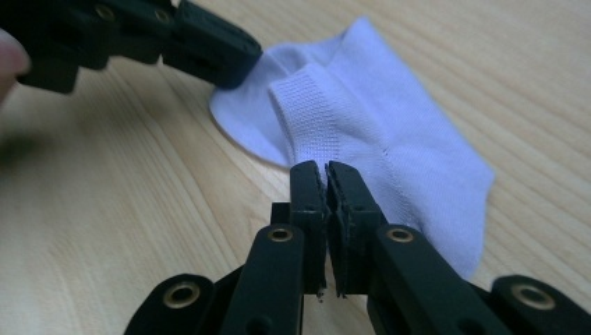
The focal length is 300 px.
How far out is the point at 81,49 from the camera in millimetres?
109

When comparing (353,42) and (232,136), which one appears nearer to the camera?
(353,42)

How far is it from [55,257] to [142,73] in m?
0.11

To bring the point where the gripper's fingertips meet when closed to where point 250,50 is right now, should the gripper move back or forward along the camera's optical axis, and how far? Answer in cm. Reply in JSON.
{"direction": "forward", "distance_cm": 2.4}

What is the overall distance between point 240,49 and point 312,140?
6.0cm

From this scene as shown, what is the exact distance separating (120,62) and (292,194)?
0.17 meters

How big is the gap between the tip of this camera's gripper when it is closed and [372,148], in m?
0.03

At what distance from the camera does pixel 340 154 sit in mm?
101

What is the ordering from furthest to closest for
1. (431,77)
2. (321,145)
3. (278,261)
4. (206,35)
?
1. (431,77)
2. (206,35)
3. (321,145)
4. (278,261)

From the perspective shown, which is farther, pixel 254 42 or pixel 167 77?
pixel 167 77

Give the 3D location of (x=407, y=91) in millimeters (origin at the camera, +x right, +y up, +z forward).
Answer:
(39, 26, 104)

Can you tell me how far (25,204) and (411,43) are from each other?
0.688ft

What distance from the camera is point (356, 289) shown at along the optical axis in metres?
0.07

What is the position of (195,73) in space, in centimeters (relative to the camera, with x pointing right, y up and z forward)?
(-4.5, 4.3, 13.8)

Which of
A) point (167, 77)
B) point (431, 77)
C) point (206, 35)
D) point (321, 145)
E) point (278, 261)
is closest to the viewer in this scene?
point (278, 261)

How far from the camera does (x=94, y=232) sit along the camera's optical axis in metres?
0.13

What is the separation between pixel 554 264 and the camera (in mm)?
104

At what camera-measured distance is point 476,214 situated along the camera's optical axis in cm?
8.7

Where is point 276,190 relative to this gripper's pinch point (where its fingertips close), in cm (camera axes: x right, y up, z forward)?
(-1.7, -0.3, 1.7)

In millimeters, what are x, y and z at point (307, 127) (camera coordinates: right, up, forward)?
(4, 13, 100)

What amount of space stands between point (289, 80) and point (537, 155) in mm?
107

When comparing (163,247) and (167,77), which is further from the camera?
(167,77)

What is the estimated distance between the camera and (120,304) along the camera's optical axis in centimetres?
11.4

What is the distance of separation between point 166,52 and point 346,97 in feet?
0.25

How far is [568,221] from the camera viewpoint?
0.361ft

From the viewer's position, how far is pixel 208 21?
0.13 m

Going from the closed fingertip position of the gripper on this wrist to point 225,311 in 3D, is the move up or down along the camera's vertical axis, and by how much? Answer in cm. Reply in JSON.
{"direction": "down", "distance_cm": 2.1}
